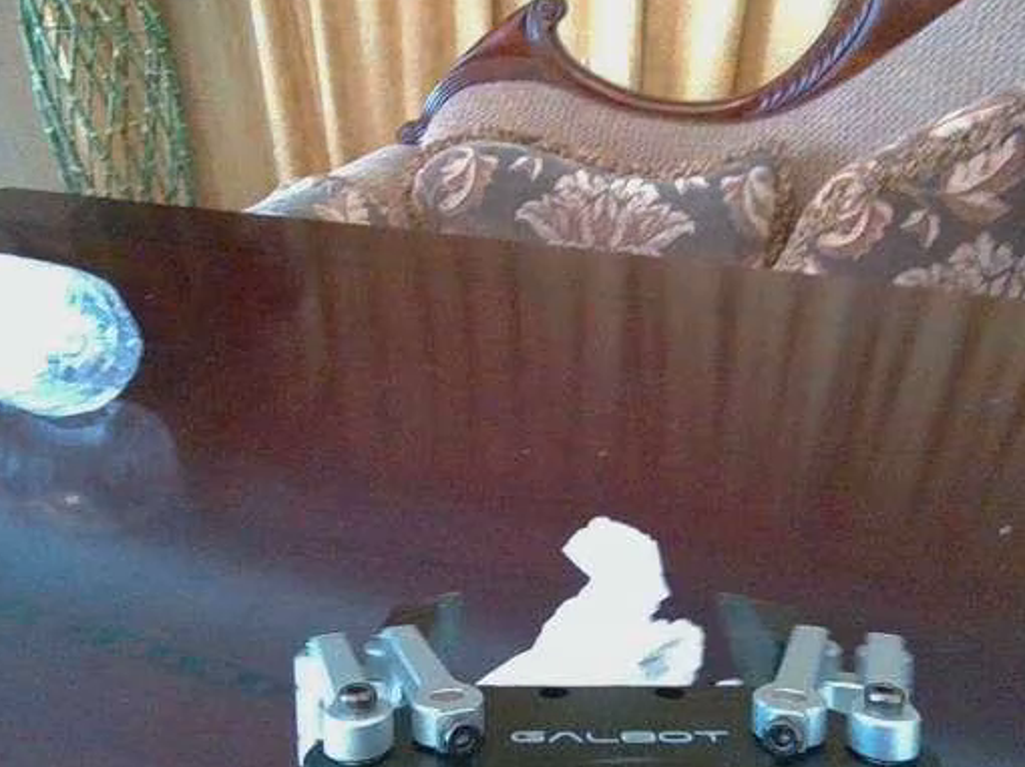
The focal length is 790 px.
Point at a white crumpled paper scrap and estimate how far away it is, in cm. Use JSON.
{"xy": [603, 601], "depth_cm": 24.1}
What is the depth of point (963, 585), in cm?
25.2
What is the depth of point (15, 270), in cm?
32.4
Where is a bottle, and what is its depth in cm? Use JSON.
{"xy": [21, 334], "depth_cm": 31.5}
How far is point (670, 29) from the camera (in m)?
2.00
